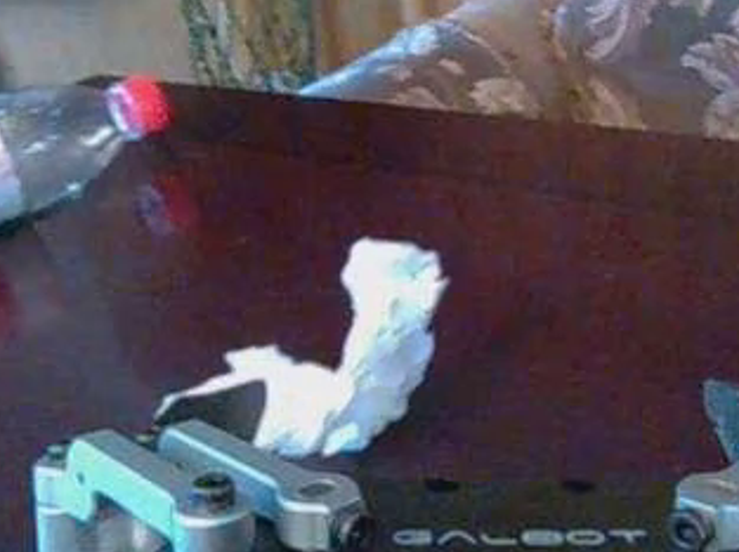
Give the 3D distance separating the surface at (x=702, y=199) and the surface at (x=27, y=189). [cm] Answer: 32.5 centimeters.
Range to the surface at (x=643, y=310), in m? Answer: 0.331 meters.
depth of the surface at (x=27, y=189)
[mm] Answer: 472 millimeters.
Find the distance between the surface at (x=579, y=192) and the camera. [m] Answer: 0.414 meters.
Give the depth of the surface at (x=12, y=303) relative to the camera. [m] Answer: 0.415 meters.
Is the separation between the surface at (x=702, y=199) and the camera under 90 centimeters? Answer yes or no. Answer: Yes.
